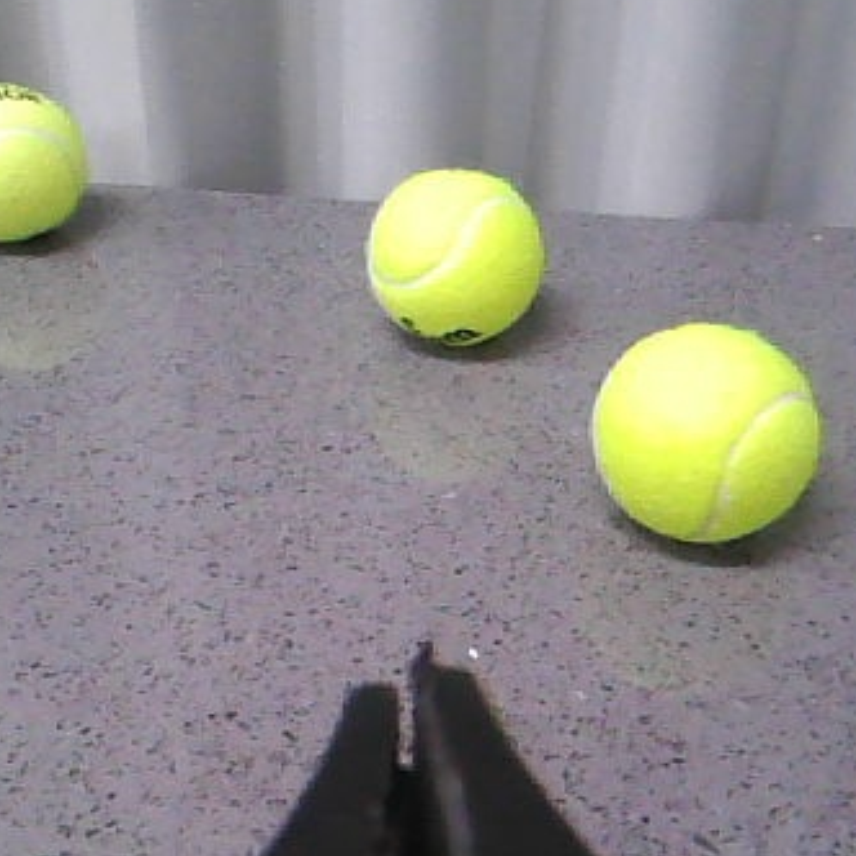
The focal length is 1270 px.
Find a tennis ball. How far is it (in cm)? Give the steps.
Location: (705, 413)
Endpoints: (594, 433), (818, 433)
Size in the image = 818 - 594 = 224 px
Physical size ~ 6.4 cm
Depth = focal length * physical size / size in the image = 1270 * 6.4 / 224 = 36.3 cm
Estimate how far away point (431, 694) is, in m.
0.110
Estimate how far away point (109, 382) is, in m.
0.468
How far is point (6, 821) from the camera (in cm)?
30.3
